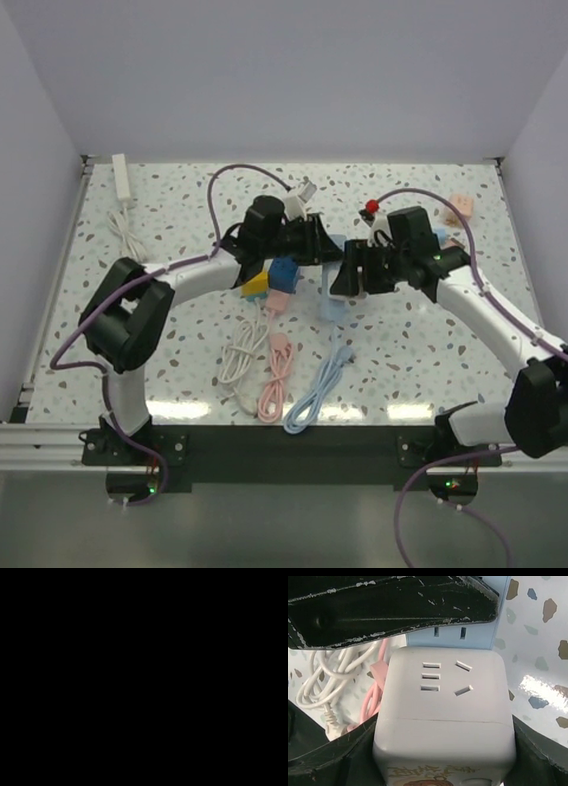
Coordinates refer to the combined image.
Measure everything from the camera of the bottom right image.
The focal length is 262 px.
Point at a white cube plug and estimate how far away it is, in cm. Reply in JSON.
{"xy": [445, 713], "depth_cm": 10.4}
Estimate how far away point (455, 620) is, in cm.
10.9
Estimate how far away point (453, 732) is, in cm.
9.9
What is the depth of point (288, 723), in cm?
47.0
